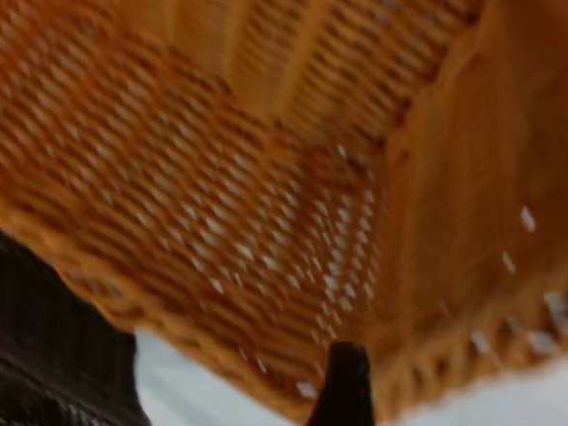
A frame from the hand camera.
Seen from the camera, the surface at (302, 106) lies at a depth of 0.23 m.
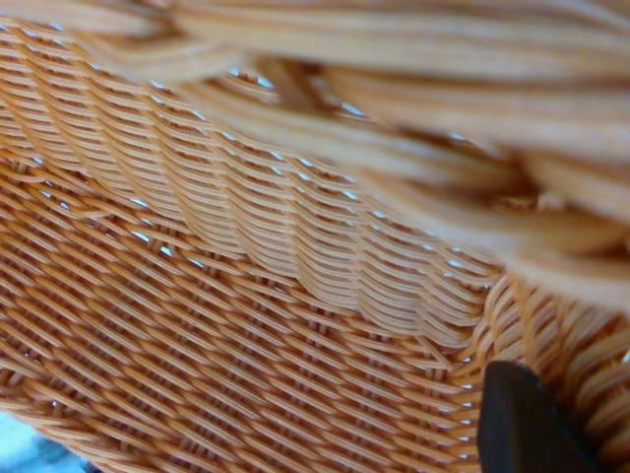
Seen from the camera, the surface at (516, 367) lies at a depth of 0.12 m.
